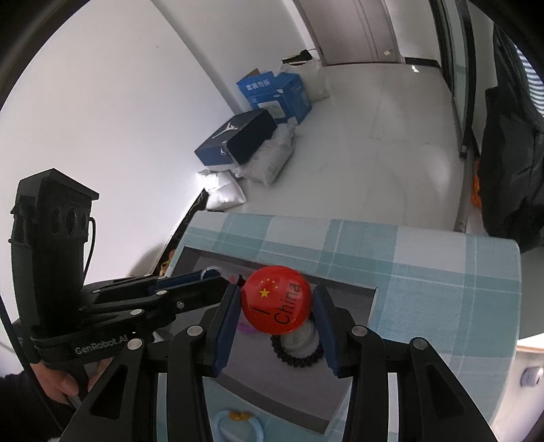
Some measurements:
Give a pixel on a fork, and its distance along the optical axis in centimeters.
I can't answer that: there isn't a fork in the photo.
Find a red badge and give the pixel.
(276, 298)
How far away from the viewer does the spot at (120, 297) sit? Answer in a sentence.
The spot at (120, 297) sits 12.5 cm from the camera.
